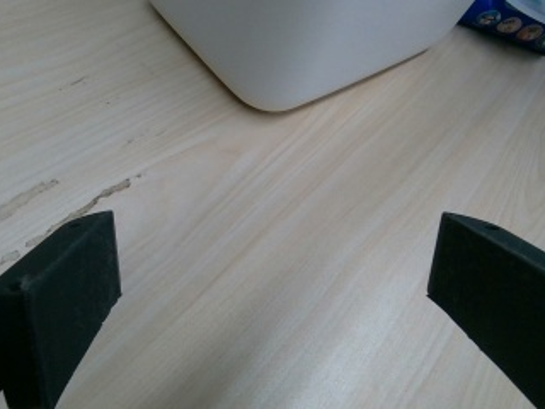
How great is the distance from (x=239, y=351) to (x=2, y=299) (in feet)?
0.424

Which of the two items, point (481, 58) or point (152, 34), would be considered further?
point (481, 58)

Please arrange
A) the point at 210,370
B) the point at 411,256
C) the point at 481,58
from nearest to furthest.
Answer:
1. the point at 210,370
2. the point at 411,256
3. the point at 481,58

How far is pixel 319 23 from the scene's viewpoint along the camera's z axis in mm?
199

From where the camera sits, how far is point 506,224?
0.268m

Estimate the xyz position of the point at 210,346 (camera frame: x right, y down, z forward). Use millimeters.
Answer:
(-29, 66, 168)

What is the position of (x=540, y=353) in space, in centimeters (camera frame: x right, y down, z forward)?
(4.8, 2.7, 7.1)

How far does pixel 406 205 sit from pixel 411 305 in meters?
0.068

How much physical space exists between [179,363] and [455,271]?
122 millimetres

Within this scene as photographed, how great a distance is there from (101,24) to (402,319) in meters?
0.282

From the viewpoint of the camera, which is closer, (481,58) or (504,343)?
(504,343)

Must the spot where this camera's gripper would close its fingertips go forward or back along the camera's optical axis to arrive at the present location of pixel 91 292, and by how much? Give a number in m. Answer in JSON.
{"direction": "back", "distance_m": 0.034}

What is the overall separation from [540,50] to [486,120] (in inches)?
6.16

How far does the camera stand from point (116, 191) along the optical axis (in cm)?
19.5

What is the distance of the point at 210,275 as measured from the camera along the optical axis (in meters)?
0.186

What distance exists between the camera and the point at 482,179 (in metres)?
0.285

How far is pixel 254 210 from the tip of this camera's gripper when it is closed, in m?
0.102

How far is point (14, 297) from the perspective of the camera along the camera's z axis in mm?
57

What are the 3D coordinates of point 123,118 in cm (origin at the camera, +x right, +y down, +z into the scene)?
(-9.3, -5.4, 22.2)

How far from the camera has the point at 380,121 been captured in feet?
0.947

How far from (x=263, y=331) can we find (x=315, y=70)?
158 mm

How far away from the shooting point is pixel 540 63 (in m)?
0.411

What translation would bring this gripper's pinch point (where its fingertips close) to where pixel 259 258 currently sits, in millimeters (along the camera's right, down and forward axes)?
(-8, 22, 86)

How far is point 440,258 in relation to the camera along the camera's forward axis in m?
0.097

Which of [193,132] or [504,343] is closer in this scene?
[504,343]

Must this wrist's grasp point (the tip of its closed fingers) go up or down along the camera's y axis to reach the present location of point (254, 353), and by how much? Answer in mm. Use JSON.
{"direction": "down", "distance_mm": 64}

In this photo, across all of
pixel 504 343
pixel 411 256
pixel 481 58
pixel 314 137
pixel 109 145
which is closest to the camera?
pixel 504 343
